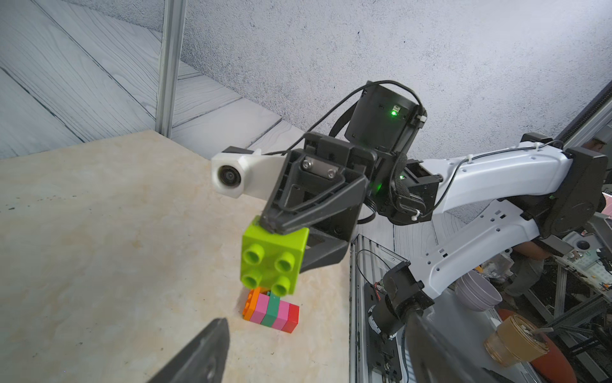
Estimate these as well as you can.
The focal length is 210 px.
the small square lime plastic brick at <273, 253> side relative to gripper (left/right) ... left
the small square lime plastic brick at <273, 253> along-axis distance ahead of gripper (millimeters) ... 24
